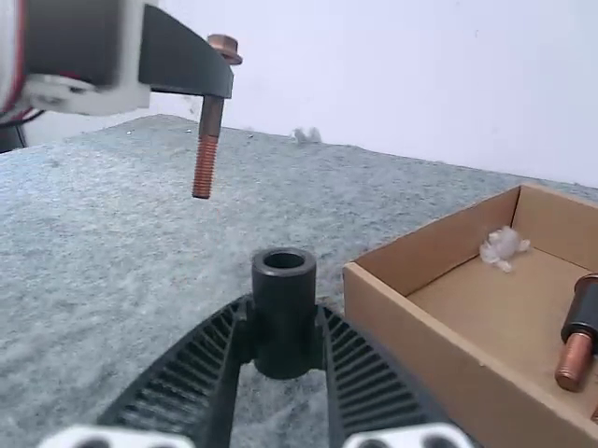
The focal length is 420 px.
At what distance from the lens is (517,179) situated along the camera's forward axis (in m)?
0.40

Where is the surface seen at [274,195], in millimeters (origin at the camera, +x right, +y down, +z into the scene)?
(-31, -26, 374)

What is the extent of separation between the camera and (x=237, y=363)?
10.7 centimetres

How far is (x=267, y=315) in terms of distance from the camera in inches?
4.40

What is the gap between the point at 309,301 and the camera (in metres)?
0.11

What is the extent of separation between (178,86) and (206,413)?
0.11 metres

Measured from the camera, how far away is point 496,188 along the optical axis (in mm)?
384

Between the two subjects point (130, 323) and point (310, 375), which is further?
point (130, 323)

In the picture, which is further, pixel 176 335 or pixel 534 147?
pixel 534 147

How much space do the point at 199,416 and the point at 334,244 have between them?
0.704 ft

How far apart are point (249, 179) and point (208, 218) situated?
95mm

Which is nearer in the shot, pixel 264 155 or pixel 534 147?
pixel 534 147

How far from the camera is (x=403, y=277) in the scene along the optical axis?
226mm

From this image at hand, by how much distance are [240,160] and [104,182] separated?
0.14 meters

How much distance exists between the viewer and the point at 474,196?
0.37 metres

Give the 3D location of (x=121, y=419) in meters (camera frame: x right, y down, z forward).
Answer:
(-0.034, 0.035, 0.076)

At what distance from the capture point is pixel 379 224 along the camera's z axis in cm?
32.0

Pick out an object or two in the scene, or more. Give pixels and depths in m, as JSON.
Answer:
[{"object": "box wall", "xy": [439, 355], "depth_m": 0.150}, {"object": "bolt", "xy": [207, 140], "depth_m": 0.191}, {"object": "black sleeve", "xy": [282, 299], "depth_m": 0.109}]
